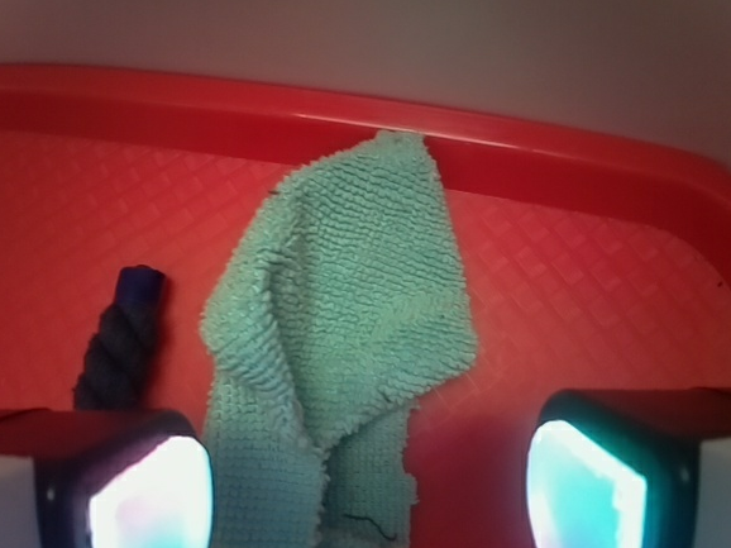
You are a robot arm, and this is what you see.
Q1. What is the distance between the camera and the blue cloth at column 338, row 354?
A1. About 12.2 cm.

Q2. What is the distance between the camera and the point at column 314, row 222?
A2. About 12.7 cm.

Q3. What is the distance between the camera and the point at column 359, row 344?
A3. About 12.3 cm.

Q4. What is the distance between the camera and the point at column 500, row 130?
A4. About 12.8 cm.

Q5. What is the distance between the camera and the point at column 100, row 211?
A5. About 13.8 cm.

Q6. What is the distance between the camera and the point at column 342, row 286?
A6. About 12.7 cm.

